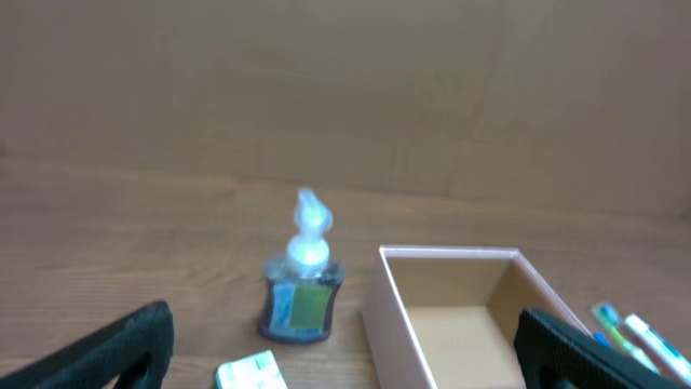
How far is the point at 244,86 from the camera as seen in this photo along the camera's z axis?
56.5 cm

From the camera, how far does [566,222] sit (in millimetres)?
760

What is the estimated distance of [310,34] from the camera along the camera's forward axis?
1.768ft

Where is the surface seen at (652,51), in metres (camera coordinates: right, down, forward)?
(0.566, -0.267, 0.643)

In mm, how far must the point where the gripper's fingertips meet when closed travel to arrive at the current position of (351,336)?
340

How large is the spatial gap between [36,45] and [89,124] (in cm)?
12.1

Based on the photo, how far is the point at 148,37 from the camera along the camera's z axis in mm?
508

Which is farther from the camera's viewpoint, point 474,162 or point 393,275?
point 474,162

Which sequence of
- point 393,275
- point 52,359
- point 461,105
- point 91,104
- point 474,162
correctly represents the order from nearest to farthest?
point 52,359
point 393,275
point 91,104
point 461,105
point 474,162

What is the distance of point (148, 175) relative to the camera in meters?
0.61

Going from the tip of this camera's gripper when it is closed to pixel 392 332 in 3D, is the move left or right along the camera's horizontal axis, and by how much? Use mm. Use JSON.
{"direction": "right", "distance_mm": 45}

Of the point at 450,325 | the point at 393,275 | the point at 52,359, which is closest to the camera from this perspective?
the point at 52,359

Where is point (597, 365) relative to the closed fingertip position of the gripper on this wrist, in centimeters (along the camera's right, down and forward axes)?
(4.8, -0.2, -3.0)

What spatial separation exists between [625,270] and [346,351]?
573mm

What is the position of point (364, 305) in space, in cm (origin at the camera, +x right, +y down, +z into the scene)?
(2.1, 13.5, 43.3)

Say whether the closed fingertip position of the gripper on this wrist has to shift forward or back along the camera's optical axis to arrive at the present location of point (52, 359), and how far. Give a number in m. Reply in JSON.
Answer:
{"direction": "back", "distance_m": 0.033}

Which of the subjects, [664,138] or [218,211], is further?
[664,138]

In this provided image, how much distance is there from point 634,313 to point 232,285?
0.60 m

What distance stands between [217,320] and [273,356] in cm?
7.8

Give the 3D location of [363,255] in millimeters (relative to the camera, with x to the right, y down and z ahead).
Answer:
(25, 91, 538)

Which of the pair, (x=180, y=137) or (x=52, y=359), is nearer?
(x=52, y=359)

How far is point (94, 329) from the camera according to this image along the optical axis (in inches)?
14.04

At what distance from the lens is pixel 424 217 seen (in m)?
0.67

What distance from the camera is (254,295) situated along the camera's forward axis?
43.3 cm

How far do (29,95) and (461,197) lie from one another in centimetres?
77.8

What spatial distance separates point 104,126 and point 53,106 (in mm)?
71

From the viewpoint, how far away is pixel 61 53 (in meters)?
0.50
